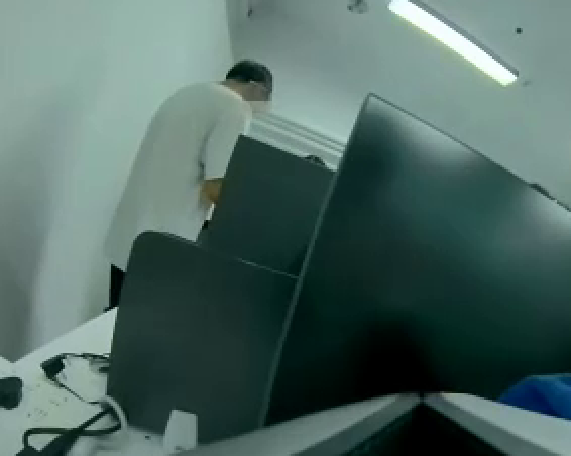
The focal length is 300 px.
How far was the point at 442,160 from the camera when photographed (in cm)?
25.3

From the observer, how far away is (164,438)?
0.354m

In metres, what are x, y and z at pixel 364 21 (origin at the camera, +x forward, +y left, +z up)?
(2.802, -0.648, 2.166)

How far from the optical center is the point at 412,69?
3.063 meters

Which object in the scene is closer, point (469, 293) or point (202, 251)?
point (469, 293)

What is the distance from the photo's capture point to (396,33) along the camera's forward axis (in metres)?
2.732

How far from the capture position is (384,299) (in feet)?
0.769

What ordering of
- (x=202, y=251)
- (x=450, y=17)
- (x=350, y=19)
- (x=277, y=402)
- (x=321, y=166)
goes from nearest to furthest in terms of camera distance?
(x=277, y=402)
(x=202, y=251)
(x=321, y=166)
(x=450, y=17)
(x=350, y=19)

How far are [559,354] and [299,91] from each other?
342.3 centimetres

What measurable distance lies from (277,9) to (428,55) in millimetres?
1774

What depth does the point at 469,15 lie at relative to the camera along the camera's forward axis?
6.858ft

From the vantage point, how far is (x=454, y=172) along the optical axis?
253 mm

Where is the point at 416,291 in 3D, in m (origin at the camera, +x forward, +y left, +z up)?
(0.237, -0.107, -0.055)

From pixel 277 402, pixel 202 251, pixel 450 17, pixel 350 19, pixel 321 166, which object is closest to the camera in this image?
pixel 277 402

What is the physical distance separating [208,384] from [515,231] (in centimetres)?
39.4

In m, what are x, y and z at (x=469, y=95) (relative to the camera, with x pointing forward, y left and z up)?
(2.941, -2.004, 1.617)

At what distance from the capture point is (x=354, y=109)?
10.656 ft

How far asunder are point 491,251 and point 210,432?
1.311 feet

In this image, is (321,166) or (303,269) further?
(321,166)

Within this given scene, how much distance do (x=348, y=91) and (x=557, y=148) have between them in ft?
9.180

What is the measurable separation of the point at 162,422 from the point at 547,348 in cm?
47.6

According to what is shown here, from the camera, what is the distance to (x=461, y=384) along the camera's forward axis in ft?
0.758
